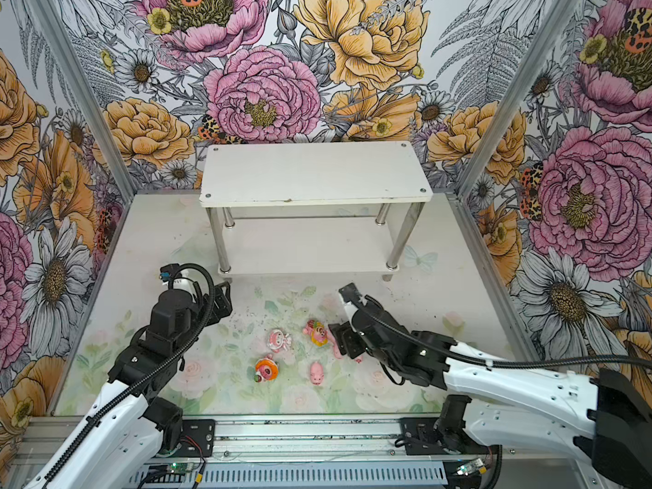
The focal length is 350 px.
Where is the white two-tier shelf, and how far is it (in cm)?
(338, 208), 117.0 cm
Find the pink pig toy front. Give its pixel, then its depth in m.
(317, 373), 0.823 m
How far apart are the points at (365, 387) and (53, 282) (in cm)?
79.4
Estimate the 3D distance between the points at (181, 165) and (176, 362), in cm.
75.7
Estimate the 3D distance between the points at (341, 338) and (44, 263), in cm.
70.1
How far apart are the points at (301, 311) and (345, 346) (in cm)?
23.8
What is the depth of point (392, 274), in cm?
99.6
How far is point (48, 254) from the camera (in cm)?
83.3
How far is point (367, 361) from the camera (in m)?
0.866
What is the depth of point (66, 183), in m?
0.901
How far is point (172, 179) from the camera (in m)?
1.226
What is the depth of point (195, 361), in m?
0.861
